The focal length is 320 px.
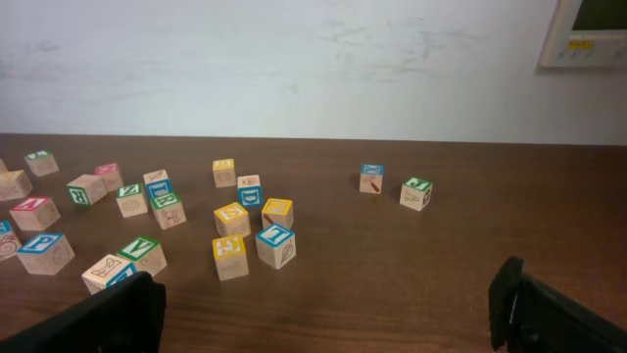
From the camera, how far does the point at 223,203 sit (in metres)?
0.440

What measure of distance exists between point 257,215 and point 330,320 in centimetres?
17.9

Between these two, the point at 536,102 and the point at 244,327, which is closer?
the point at 244,327

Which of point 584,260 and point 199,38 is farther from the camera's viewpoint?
point 199,38

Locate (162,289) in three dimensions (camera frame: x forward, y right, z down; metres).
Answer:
(0.094, -0.044, 0.034)

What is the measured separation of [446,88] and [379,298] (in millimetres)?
416

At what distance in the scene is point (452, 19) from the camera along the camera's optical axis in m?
0.506

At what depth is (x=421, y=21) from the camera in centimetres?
51.1

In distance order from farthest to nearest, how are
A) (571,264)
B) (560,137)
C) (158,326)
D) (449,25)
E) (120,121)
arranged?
(120,121) > (560,137) > (449,25) > (571,264) > (158,326)

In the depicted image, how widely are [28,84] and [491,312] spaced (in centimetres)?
84.0

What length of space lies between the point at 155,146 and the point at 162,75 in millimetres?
134

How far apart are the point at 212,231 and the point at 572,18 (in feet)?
1.984

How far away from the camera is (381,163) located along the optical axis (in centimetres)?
53.7

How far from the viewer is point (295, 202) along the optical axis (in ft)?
1.446

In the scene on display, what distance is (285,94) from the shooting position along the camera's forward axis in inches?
23.35

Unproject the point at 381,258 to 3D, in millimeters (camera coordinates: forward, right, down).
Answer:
(345, 77, 90)

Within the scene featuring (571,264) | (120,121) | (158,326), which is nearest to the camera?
(158,326)

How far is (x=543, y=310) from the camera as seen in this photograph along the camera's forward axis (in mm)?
72

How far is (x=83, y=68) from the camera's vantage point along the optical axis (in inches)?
23.54

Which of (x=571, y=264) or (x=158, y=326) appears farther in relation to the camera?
(x=571, y=264)

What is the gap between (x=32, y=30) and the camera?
0.571 meters

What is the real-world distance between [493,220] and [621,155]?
35.7 centimetres

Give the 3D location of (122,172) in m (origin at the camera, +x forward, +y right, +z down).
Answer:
(0.521, -0.310, -0.006)
